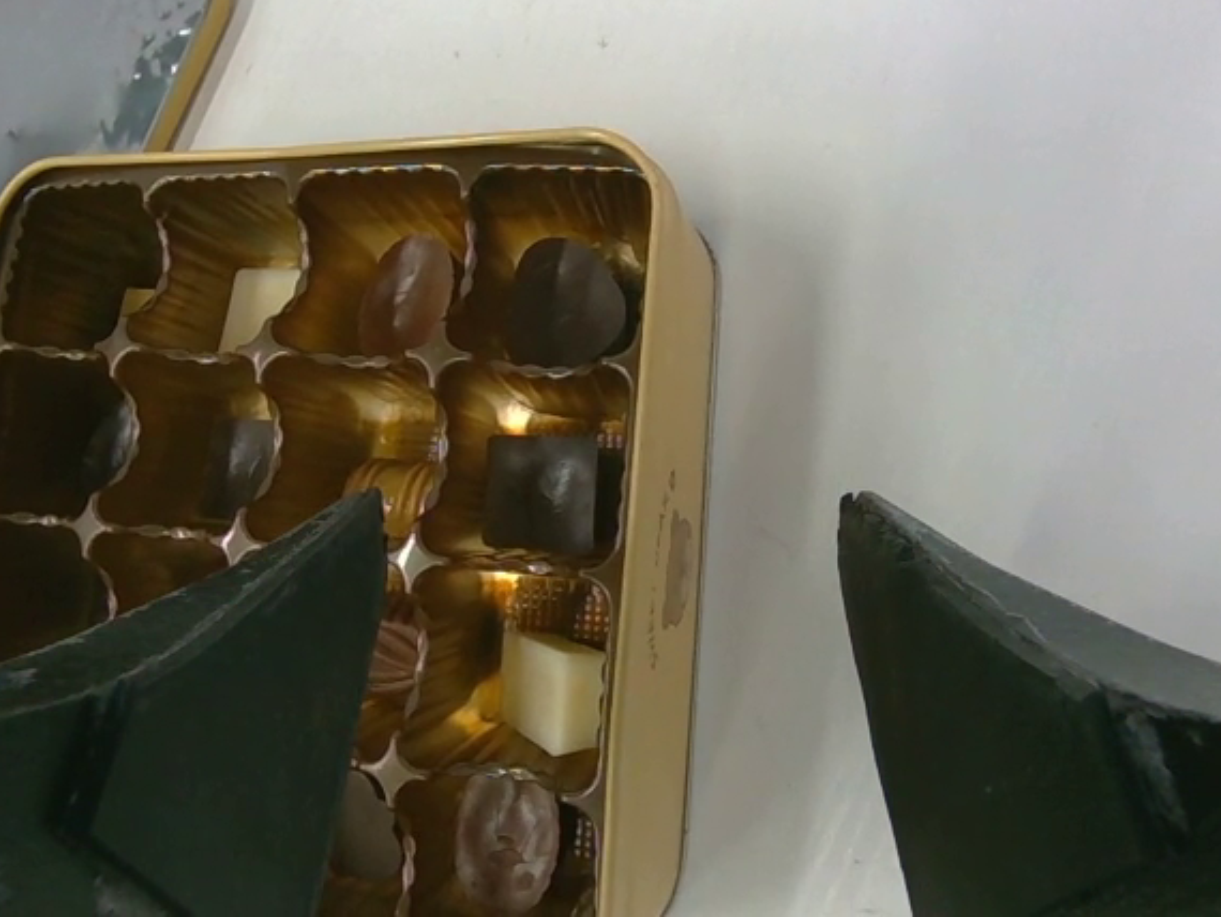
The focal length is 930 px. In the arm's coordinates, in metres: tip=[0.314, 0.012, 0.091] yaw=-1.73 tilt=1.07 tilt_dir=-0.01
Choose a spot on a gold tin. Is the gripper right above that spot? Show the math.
Gold tin: at (103, 508)
Where the gripper would land: (662, 519)
Offset right in the picture ≈ -0.133 m
Offset up in the picture ≈ 0.004 m
Picture right, in the arm's axes = (cos(yaw), sin(yaw)) = (cos(-1.73), sin(-1.73)) = (-0.159, -0.987)
Picture up, in the arm's axes = (-sin(yaw), cos(yaw)) = (0.987, -0.159)
Move = offset right × picture right + offset up × picture up = -0.133 × (-0.159, -0.987) + 0.004 × (0.987, -0.159) = (0.025, 0.131) m
New position = tip + move = (0.314, 0.012) + (0.025, 0.131) = (0.339, 0.143) m
Length of the move = √(0.025² + 0.131²) = 0.133 m
Lined up (within 0.02 m)? 0.133 ≥ 0.02, so no
